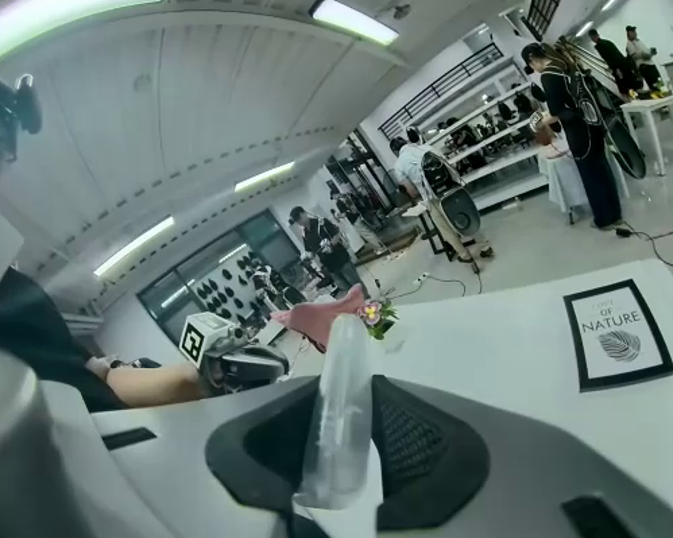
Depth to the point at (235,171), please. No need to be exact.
120 inches
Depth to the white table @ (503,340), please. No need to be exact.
12 inches
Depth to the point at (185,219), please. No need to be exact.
122 inches
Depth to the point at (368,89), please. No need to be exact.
111 inches
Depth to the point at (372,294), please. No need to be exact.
118 inches
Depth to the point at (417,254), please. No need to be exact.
126 inches
